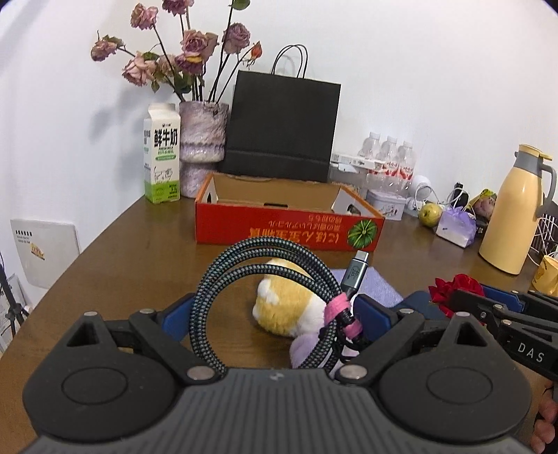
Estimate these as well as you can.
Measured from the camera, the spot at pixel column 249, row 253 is fourteen centimetres away.
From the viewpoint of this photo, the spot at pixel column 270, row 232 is forty-two centimetres away.
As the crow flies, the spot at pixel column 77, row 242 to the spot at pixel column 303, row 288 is ninety centimetres.
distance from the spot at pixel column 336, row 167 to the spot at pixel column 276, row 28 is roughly forty-three centimetres
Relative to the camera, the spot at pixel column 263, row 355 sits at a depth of twenty-three centimetres.
